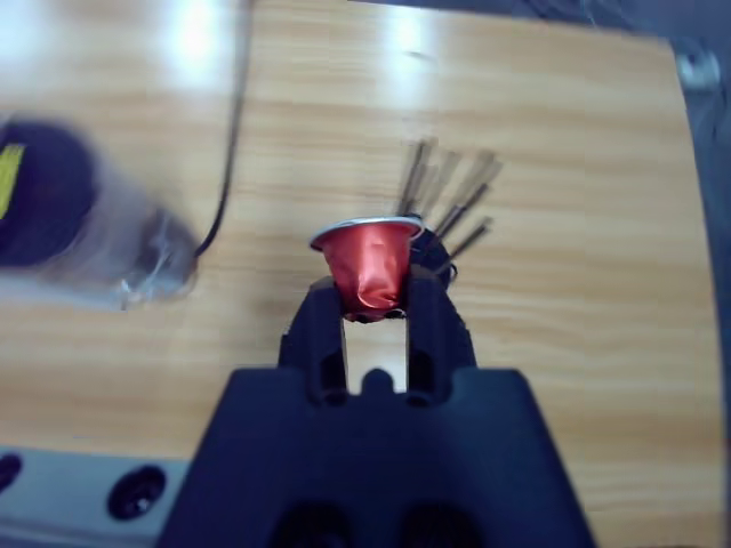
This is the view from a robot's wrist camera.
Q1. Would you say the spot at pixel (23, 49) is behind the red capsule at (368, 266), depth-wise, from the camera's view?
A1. yep

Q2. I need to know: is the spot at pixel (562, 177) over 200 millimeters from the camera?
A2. yep

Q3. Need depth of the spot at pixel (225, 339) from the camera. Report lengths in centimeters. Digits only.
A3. 35.0

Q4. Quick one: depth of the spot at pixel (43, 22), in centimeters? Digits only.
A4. 39.6

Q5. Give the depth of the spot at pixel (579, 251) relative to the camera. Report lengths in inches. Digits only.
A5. 16.1

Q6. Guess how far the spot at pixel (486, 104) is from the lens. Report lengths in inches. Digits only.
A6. 16.9

